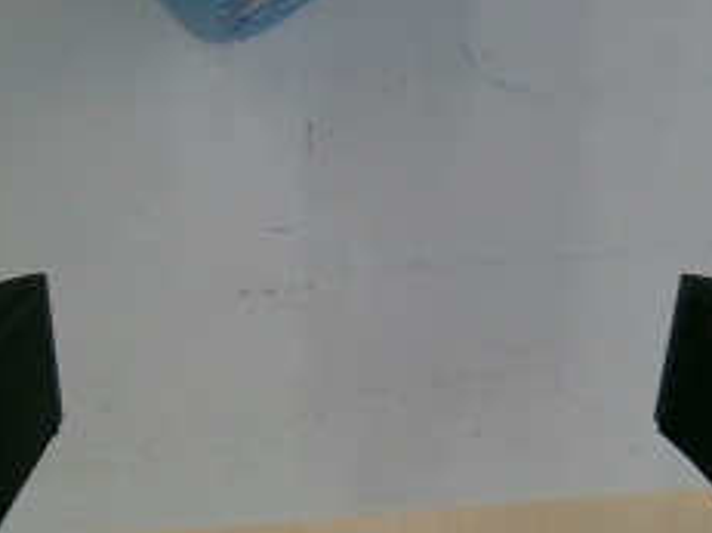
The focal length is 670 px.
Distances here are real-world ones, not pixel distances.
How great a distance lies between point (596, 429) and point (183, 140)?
0.773 feet

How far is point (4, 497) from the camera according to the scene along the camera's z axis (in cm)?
7.7

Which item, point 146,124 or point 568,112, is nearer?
point 146,124

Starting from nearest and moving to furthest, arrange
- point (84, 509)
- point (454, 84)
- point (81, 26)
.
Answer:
point (81, 26) → point (454, 84) → point (84, 509)

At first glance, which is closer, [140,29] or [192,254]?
[140,29]

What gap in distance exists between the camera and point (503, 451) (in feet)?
1.080

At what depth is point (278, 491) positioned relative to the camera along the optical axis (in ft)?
1.044

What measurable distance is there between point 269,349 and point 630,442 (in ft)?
0.597

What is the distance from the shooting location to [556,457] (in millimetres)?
334

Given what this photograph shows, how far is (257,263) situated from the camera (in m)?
0.289

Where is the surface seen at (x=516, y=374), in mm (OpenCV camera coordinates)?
(74, 50, 320)

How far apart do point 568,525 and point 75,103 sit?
308 millimetres

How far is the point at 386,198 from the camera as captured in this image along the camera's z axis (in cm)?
29.0

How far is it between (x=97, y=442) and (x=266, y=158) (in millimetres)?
152

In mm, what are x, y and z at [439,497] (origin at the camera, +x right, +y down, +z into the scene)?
(40, 112, 331)

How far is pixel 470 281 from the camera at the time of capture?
30.5cm

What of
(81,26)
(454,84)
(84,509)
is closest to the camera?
(81,26)

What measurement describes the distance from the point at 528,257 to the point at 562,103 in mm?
67

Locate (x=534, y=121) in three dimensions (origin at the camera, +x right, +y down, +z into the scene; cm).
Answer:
(7.5, -6.1, 29.1)

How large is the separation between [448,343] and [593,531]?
133 mm

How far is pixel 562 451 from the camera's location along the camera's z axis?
1.095 feet

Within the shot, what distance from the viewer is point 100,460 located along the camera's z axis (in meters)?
0.302

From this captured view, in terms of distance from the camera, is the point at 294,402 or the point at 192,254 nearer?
the point at 192,254
